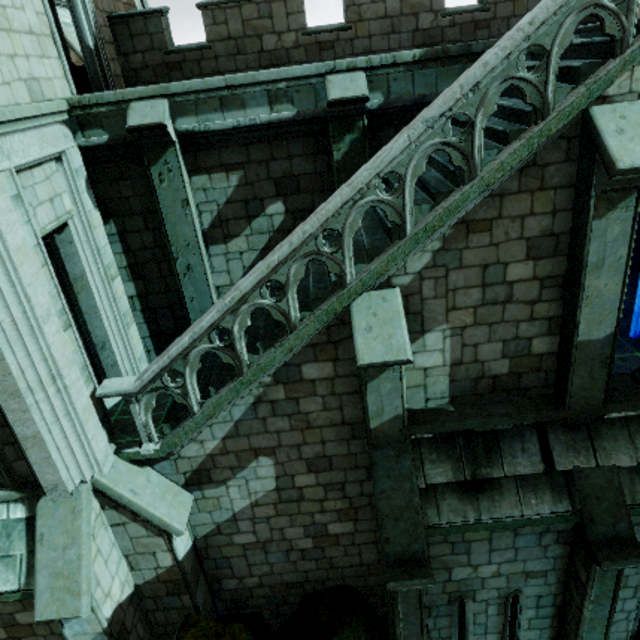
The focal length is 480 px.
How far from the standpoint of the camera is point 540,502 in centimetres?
760

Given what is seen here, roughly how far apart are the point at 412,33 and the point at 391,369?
8.18m

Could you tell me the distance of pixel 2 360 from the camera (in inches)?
247

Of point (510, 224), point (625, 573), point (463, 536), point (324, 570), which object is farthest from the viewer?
point (324, 570)

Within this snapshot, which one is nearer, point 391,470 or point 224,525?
point 391,470

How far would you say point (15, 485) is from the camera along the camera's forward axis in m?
7.67

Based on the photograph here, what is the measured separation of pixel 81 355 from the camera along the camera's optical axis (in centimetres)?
769

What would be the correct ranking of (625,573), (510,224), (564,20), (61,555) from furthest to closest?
(625,573) > (61,555) > (510,224) > (564,20)

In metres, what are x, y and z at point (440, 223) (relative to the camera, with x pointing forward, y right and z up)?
(6.36, 1.62, 1.33)

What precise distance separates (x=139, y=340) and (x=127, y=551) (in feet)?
12.7

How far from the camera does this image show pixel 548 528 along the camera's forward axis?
8091 mm

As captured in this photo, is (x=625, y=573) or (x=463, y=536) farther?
(x=625, y=573)

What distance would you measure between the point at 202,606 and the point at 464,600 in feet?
16.3

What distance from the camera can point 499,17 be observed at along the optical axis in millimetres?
10523

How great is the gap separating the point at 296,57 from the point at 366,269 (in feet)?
22.5

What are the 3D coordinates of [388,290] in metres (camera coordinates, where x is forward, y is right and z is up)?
(7.00, 1.01, 0.46)

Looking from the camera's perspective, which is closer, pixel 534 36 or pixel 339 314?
pixel 534 36

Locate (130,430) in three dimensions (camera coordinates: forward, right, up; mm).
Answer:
(8539, -3342, -1911)

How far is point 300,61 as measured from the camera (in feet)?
35.6

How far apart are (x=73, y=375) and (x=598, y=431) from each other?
8.16 meters

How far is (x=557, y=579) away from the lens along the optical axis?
8705 mm

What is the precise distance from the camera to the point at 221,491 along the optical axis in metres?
8.92

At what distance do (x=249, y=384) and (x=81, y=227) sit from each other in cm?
410
